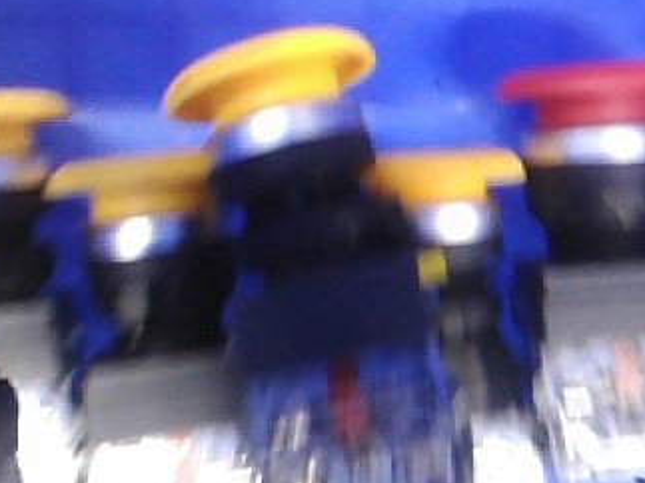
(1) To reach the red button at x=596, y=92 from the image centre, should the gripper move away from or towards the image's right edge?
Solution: towards
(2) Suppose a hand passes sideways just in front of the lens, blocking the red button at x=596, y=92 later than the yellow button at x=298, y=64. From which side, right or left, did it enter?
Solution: left
